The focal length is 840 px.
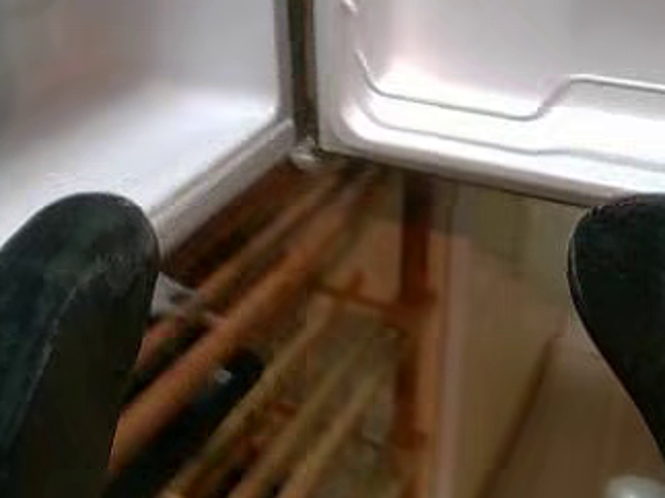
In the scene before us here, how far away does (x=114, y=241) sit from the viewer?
8.5 cm

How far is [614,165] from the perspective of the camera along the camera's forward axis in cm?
39.9

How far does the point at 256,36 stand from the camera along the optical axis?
0.50 m

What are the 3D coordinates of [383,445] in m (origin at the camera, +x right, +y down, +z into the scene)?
(0.048, 0.184, 0.811)

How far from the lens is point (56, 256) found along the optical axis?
0.08 meters

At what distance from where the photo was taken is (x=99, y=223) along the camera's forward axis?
85mm

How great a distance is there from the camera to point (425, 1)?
44.4cm

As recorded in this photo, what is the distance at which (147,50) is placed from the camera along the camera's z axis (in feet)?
1.82

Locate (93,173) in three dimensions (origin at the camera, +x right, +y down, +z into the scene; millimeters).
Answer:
(-142, -45, 487)

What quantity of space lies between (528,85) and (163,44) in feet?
0.81

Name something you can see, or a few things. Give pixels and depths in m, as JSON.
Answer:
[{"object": "door shelf", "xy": [635, 122], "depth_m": 0.409}]

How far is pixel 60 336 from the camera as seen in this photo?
0.229 ft

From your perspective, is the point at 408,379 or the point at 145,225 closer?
the point at 145,225

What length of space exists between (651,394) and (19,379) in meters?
0.06

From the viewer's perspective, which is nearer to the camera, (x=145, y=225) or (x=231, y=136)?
(x=145, y=225)

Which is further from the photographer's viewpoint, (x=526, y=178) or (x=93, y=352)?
(x=526, y=178)

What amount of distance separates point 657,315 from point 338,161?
0.44m

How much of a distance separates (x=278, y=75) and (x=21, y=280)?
1.457ft
